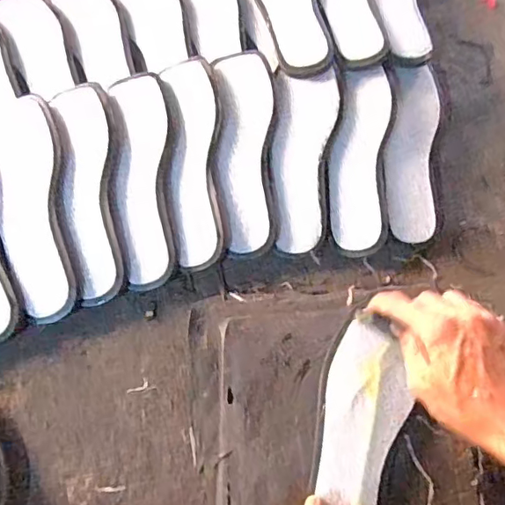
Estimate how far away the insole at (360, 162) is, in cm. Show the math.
Opposite edges: (362, 69), (355, 257)
Actual span ≈ 22.1 cm
Apparent span = √((362 - 355)² + (257 - 69)²) = 188 px
Focal length ≈ 530 px
Distance = focal length · actual span / apparent span = 530 · 22.1 / 188 = 62.3 cm
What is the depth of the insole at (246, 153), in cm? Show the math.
Opposite edges: (242, 52), (247, 256)
Actual span ≈ 23.5 cm
Apparent span = √((247 - 242)² + (256 - 52)²) = 204 px
Distance = focal length · actual span / apparent span = 530 · 23.5 / 204 = 61.1 cm
